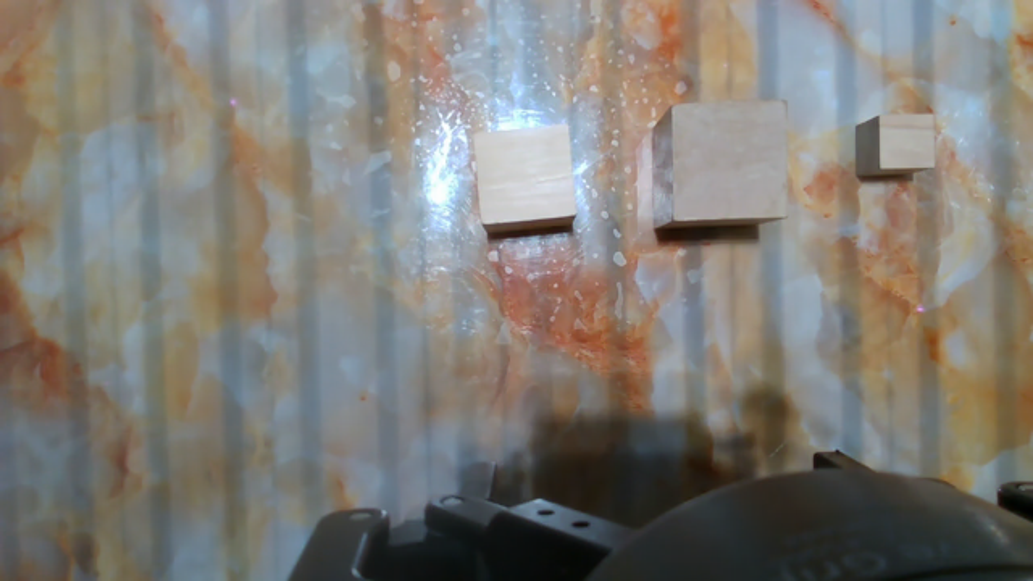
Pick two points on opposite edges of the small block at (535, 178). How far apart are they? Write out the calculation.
Real size ≈ 4.9 cm
Edges: (477, 184), (572, 175)
Size in the image = √((572 - 477)² + (184 - 175)²) = 95 px
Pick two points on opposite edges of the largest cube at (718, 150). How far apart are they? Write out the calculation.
Real size ≈ 6.1 cm
Edges: (717, 102), (720, 225)
Size in the image = √((720 - 717)² + (225 - 102)²) = 123 px
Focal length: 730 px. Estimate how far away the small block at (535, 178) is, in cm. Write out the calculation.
Distance = focal length · real size / size in the image = 730 · 4.9 / 95 = 37.7 cm
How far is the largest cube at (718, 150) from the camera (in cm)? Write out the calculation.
Distance = focal length · real size / size in the image = 730 · 6.1 / 123 = 36.2 cm
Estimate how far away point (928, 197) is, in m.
0.42
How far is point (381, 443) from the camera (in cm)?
43.0
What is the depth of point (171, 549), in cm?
43.2
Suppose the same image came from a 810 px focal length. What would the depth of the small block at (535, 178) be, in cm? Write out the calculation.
Distance = focal length · real size / size in the image = 810 · 4.9 / 95 = 41.8 cm
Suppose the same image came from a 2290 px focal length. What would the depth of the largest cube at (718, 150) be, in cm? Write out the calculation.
Distance = focal length · real size / size in the image = 2290 · 6.1 / 123 = 113.6 cm
